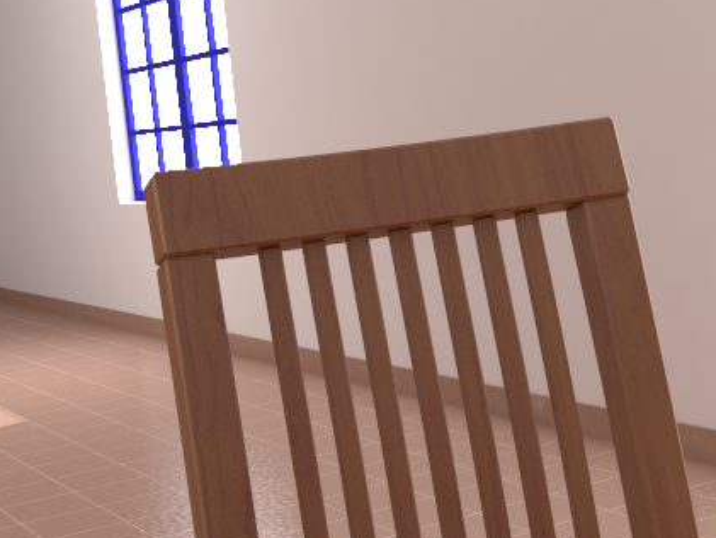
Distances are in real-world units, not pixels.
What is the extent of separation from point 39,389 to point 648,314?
19.6ft

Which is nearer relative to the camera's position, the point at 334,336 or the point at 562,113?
the point at 334,336

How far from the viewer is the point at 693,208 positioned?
4.17 m

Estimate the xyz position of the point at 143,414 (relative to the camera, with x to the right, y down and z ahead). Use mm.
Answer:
(-832, 560, 5899)

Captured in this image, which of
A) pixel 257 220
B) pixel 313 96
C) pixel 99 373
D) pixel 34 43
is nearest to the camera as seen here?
pixel 257 220

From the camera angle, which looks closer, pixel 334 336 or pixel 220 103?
pixel 334 336

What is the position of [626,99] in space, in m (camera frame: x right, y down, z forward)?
(0.77, -0.49, 4.34)

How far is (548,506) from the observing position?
1.03 m

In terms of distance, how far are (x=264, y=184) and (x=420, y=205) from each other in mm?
109

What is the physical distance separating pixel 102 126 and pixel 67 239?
3.65ft

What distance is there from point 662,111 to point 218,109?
3.34 meters

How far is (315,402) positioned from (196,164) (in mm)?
2153

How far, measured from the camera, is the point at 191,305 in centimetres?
96

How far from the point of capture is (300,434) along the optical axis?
0.98 metres

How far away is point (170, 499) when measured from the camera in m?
4.52

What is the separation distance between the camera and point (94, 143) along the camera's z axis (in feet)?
28.0

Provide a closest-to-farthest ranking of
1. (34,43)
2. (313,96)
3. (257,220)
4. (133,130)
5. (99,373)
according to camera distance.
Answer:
(257,220)
(313,96)
(99,373)
(133,130)
(34,43)

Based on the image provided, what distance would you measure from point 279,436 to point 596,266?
13.9 ft

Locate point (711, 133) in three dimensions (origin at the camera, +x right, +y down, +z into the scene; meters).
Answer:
(0.95, -0.36, 4.06)

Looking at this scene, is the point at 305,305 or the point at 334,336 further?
the point at 305,305

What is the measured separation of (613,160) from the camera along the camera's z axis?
1054 mm

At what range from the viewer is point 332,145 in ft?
19.6

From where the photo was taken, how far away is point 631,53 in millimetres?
4285
